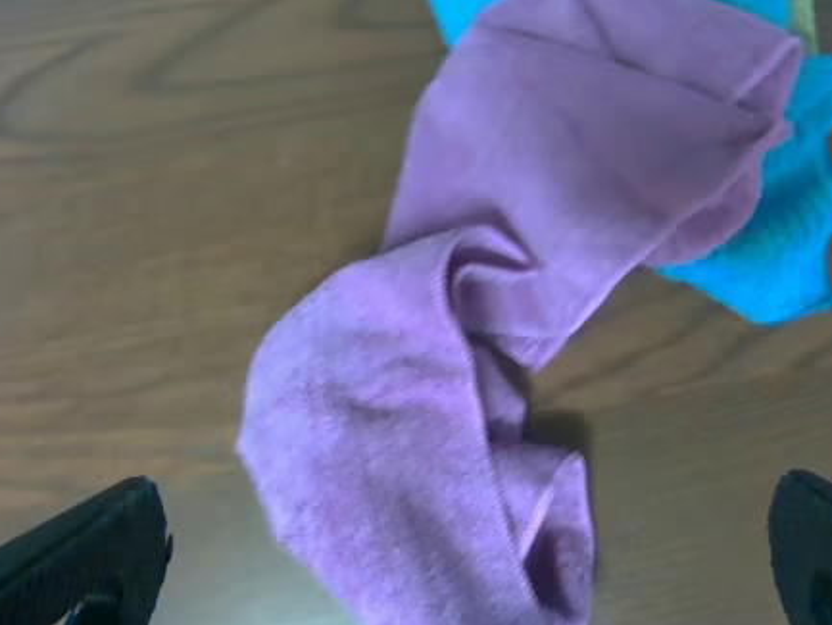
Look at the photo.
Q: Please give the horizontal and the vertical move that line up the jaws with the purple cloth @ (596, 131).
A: 59 millimeters right, then 25 millimeters up.
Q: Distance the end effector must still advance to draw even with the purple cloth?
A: 198 millimeters.
